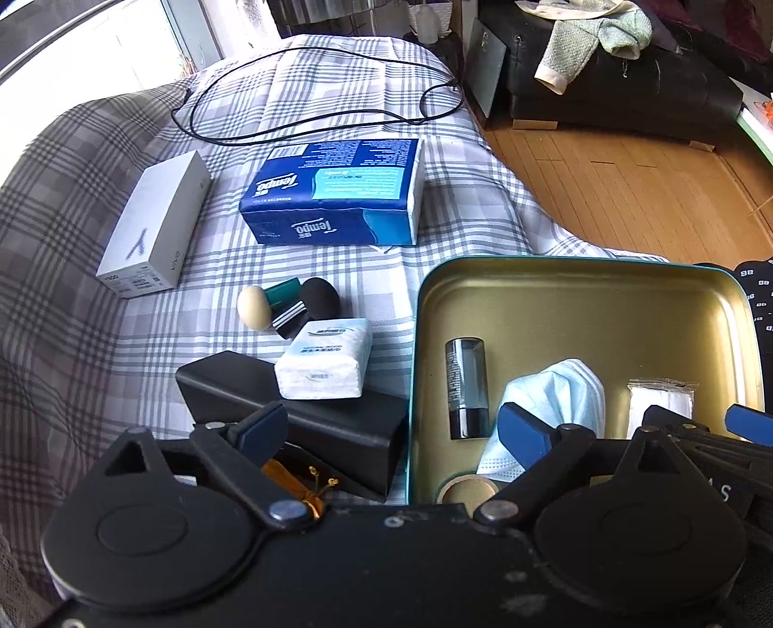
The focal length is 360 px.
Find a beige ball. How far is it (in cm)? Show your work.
Pixel: (253, 308)
Edge pixels: (245, 286), (261, 330)
Apparent size = √((261 − 245)² + (330 − 286)²) = 47 px
Actual size ≈ 3.8 cm
Depth = focal length × actual size / apparent size = 360 × 3.8 / 47 = 29.1 cm
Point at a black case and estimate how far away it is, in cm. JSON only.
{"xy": [352, 437], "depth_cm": 19.4}
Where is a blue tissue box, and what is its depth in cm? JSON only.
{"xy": [347, 190], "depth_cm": 27.7}
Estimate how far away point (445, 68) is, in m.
0.514
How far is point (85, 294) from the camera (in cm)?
29.1
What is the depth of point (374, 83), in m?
0.473
